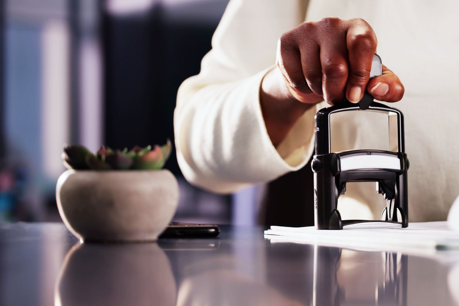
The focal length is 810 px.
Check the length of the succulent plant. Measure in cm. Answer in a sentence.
It comes to about 8.5 cm.
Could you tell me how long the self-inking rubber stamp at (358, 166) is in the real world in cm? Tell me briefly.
Roughly 13.1 cm at its longest.
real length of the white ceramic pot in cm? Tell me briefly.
Somewhere around 9.3 cm.
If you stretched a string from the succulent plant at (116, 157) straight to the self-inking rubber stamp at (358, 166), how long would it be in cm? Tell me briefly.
Looks like 19.0 cm.
